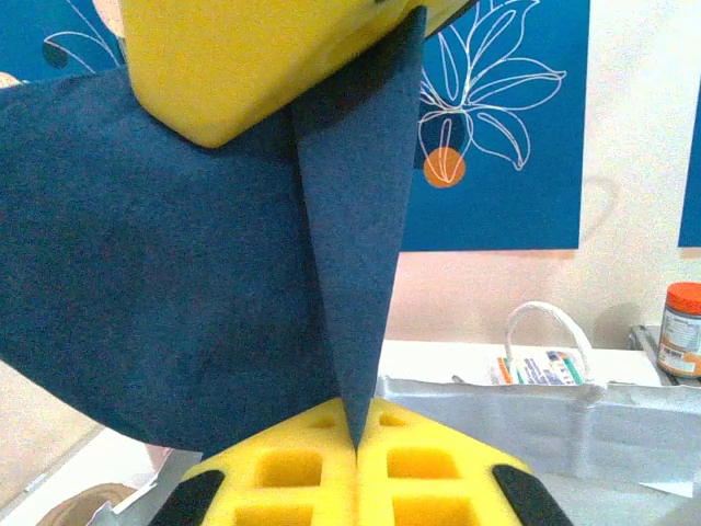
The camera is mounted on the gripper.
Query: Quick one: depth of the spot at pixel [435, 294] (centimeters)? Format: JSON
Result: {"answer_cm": 72.4}
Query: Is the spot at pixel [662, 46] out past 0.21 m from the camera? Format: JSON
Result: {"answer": true}
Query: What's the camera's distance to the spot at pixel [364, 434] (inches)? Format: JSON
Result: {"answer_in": 2.9}
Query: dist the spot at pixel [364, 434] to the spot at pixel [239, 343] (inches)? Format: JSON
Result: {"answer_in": 1.5}
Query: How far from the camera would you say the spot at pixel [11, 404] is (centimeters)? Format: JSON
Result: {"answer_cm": 51.6}
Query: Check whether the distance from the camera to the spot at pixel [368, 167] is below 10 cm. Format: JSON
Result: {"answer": true}
